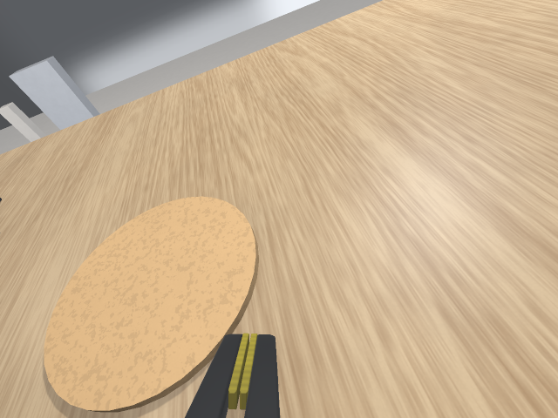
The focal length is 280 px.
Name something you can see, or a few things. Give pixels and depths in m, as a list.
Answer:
- coaster [152,305]: 0.116 m

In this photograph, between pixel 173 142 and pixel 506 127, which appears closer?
pixel 506 127

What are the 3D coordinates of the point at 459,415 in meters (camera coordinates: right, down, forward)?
(0.046, 0.053, 0.071)

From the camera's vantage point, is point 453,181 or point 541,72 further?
point 541,72

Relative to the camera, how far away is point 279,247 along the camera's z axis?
0.123 m

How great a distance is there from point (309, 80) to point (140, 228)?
0.574ft

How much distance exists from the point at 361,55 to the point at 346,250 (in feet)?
0.650

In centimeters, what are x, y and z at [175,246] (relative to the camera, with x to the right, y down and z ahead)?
(-5.1, 1.9, 13.6)

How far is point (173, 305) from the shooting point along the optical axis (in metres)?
0.113

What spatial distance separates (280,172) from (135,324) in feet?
0.332

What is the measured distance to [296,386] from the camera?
3.35 inches

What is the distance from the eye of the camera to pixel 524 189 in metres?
0.108

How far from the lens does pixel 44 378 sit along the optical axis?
112mm

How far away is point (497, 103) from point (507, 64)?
0.143ft

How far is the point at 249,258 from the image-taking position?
11.8 cm

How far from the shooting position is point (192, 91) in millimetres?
295

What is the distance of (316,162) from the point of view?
156 mm

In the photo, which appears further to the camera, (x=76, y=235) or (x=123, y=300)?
(x=76, y=235)
